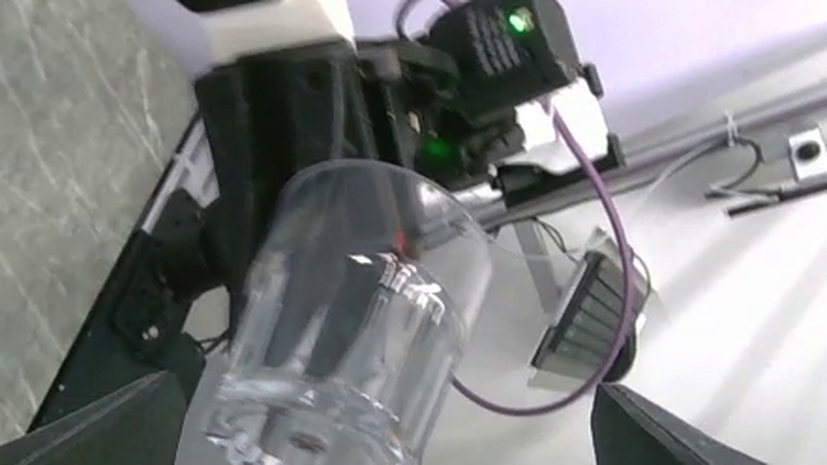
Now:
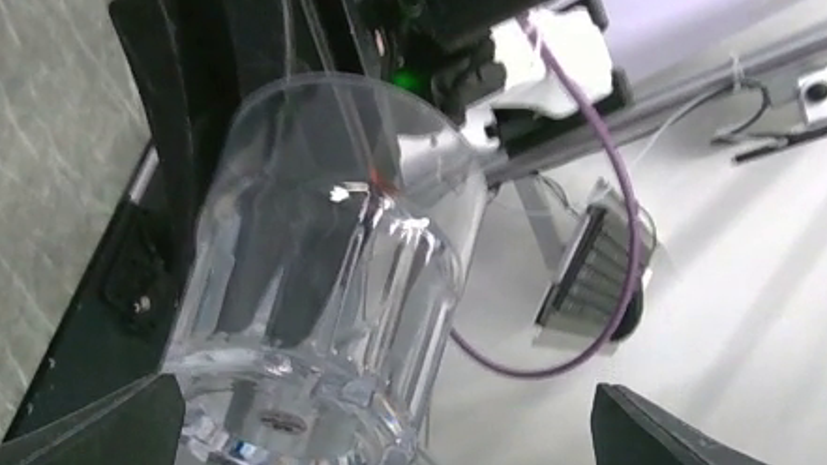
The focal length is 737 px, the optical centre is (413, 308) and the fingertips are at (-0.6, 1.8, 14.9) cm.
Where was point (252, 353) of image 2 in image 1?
[289, 385]
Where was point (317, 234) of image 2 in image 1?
[348, 292]
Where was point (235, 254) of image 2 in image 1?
[282, 302]
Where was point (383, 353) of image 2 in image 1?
[393, 393]
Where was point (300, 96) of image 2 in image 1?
[345, 175]
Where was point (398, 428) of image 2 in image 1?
[401, 456]
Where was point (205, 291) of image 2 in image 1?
[255, 331]
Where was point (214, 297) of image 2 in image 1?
[262, 337]
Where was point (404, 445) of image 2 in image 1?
out of view
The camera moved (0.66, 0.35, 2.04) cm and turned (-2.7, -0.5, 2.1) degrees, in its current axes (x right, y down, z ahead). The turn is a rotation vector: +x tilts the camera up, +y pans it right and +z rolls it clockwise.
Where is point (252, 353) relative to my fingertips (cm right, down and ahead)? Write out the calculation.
In image 1: (289, 385)
Lens distortion: small
With the camera's turn undone = (289, 385) rotated by (2.7, 0.5, -2.1) degrees = (298, 354)
Parallax in x = 298 - 252 = 46 px
Pixels from centre = 298 - 413 = -115 px
Depth = (focal length * move right - pixels from centre * move ahead) / parallax = (737 * 0.66 - (-115) * 2.04) / 46 = (486.42 - (-234.6)) / 46 = 721.02 / 46 = 15.7 cm
Right of the camera = (x - centre x) * depth / focal length = (252 - 413) * 15.7 / 737 = -3.4 cm
Down from the camera = (y - centre y) * depth / focal length = (353 - 308) * 15.7 / 737 = 1.0 cm
From the fingertips = (right, down, depth) - fingertips = (-3.4, 1.0, 15.7) - (-0.6, 1.8, 14.9) = (-2.8, -0.8, 0.8) cm
Would closing now pinch that exact spot? maybe
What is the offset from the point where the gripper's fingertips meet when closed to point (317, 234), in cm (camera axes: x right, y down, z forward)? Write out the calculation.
In image 1: (348, 292)
Lens distortion: small
With the camera's turn undone = (348, 292) rotated by (2.7, 0.5, -2.1) degrees = (353, 260)
Parallax in x = 353 - 317 = 36 px
Pixels from centre = 353 - 413 = -60 px
Depth = (focal length * move right - pixels from centre * move ahead) / parallax = (737 * 0.66 - (-60) * 2.04) / 36 = (486.42 - (-122.4)) / 36 = 608.82 / 36 = 16.9 cm
Right of the camera = (x - centre x) * depth / focal length = (317 - 413) * 16.9 / 737 = -2.2 cm
Down from the camera = (y - centre y) * depth / focal length = (234 - 308) * 16.9 / 737 = -1.7 cm
From the fingertips = (right, down, depth) - fingertips = (-2.2, -1.7, 16.9) - (-0.6, 1.8, 14.9) = (-1.6, -3.5, 2.0) cm
Would closing now pinch that exact spot? no
